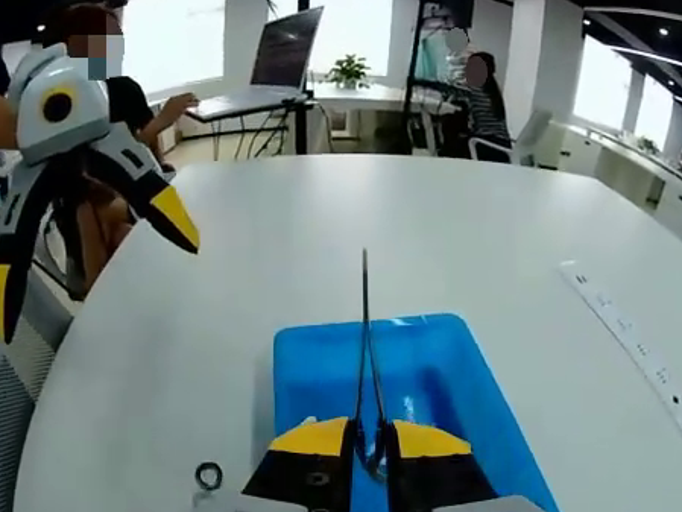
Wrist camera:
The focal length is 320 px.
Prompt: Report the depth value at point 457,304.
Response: 0.9ft

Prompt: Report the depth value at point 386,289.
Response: 1.0ft

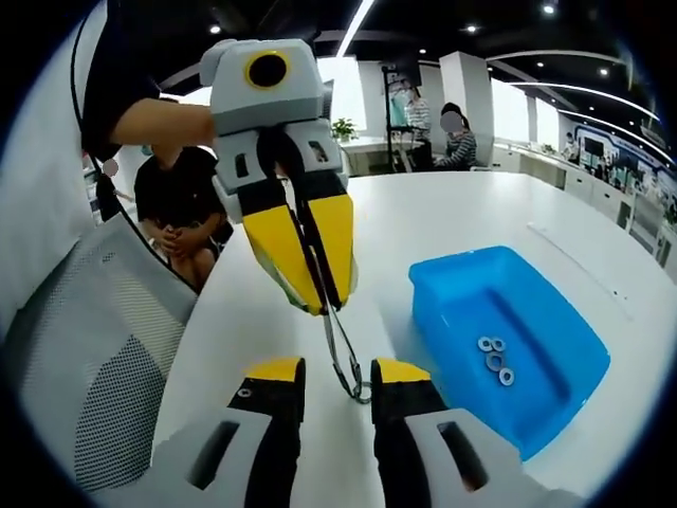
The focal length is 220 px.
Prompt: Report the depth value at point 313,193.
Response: 0.3ft

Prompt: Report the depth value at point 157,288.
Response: 0.7ft

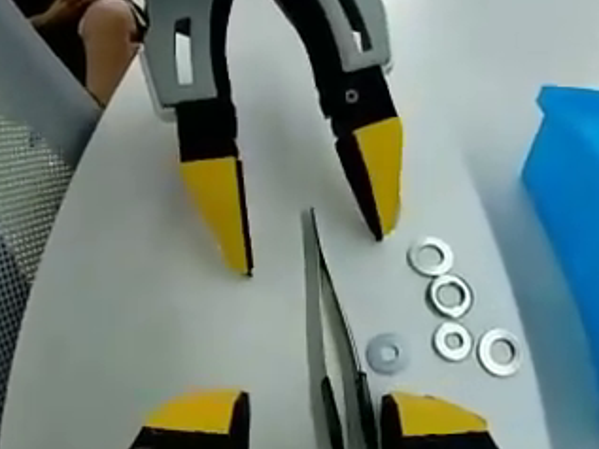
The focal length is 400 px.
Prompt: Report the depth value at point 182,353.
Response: 0.5ft

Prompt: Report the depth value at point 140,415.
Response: 0.4ft

